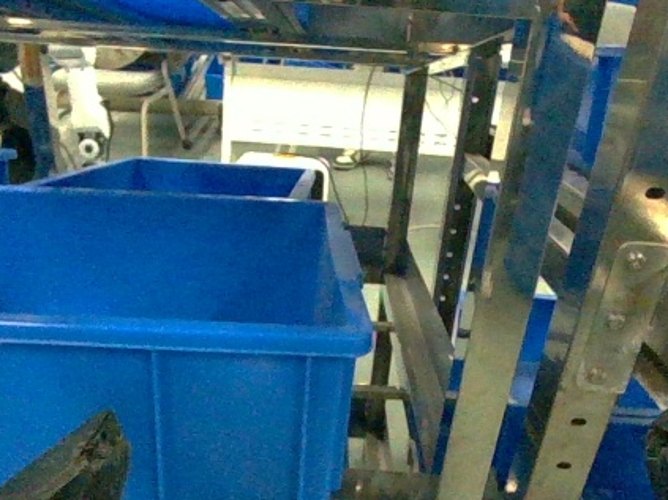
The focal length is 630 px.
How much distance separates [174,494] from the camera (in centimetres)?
43.2

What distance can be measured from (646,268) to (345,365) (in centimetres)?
21.7

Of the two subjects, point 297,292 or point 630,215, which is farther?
point 297,292

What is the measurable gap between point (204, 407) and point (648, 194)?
32.0cm

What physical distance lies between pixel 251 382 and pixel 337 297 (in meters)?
0.112

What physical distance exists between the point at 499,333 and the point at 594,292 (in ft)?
0.258

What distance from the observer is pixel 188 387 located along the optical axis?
1.310ft

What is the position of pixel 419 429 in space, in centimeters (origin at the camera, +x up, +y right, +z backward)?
(-17.8, 8.4, -61.5)

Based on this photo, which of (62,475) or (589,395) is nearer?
(62,475)

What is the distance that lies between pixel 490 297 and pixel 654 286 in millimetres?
123

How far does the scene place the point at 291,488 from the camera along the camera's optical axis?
0.437 meters

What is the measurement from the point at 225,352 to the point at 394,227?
778mm

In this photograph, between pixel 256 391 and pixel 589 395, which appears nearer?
pixel 256 391

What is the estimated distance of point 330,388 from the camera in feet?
1.341

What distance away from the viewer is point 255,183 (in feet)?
3.784

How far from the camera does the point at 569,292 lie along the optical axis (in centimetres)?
46.2

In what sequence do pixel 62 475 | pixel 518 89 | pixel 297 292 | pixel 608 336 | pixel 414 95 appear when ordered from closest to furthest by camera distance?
pixel 62 475, pixel 518 89, pixel 608 336, pixel 297 292, pixel 414 95

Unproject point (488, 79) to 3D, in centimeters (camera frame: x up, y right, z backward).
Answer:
(26.5, 24.1, -100.3)

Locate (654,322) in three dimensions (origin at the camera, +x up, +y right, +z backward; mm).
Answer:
(-52, 229, -448)

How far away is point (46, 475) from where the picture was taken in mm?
78

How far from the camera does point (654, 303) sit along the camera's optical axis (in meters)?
0.444

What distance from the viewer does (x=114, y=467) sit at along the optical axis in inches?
3.59

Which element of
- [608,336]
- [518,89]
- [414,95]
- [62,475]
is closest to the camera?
[62,475]
